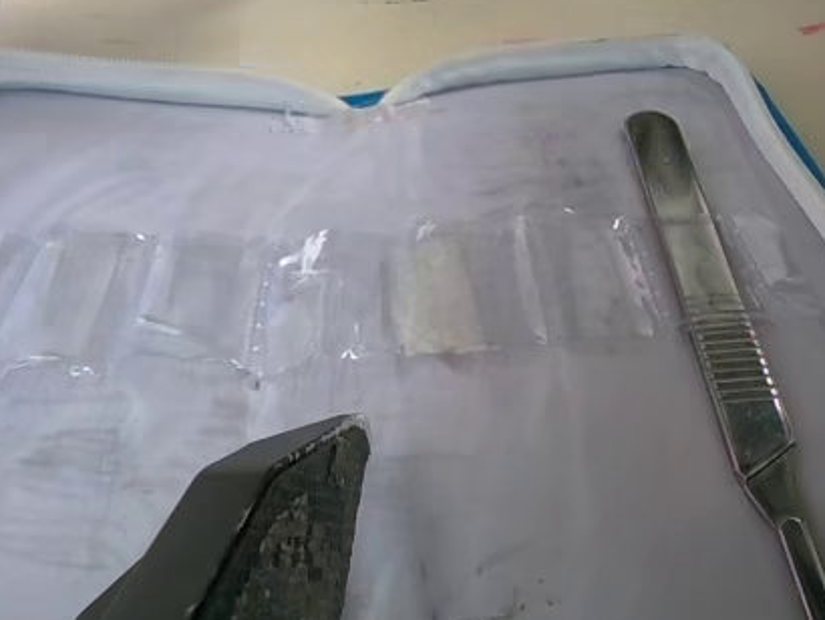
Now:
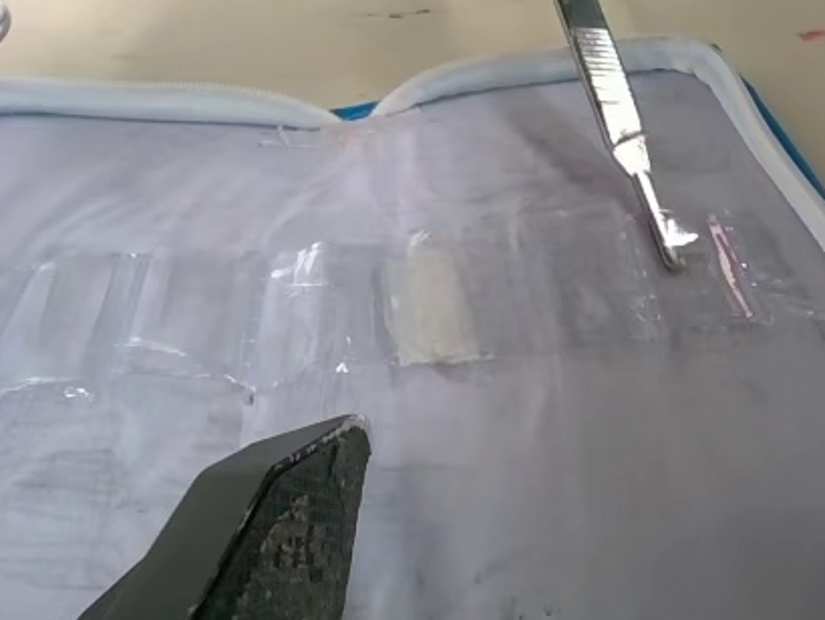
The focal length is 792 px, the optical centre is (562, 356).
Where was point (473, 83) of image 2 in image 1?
[483, 73]
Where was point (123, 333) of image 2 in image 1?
[130, 314]
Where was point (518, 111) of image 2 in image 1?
[526, 105]
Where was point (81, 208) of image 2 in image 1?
[87, 187]
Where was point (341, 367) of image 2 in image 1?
[347, 354]
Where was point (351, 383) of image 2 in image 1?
[357, 371]
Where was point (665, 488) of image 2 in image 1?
[670, 480]
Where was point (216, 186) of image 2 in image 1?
[223, 168]
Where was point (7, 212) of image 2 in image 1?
[11, 189]
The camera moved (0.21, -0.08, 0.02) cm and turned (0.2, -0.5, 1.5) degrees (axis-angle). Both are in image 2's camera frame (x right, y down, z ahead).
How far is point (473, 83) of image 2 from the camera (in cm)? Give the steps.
Same point in image 1: (483, 73)
Lens distortion: small
Without the rotation = (483, 73) rotated by (-0.2, 0.5, -1.5) degrees = (483, 78)
Parallax in x = 483 - 473 = 10 px
Pixels from centre = 483 - 562 = -79 px
Depth = (focal length * move right - pixels from centre * move ahead) / parallax = (792 * 0.21 - (-79) * 0.02) / 10 = (166.32 - (-1.58)) / 10 = 167.9 / 10 = 16.8 cm
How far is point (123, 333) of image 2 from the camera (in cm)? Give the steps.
Same point in image 1: (130, 314)
Lens distortion: small
Without the rotation = (130, 314) rotated by (-0.2, 0.5, -1.5) degrees = (138, 328)
Parallax in x = 138 - 123 = 15 px
Pixels from centre = 138 - 562 = -424 px
Depth = (focal length * move right - pixels from centre * move ahead) / parallax = (792 * 0.21 - (-424) * 0.02) / 15 = (166.32 - (-8.48)) / 15 = 174.8 / 15 = 11.7 cm
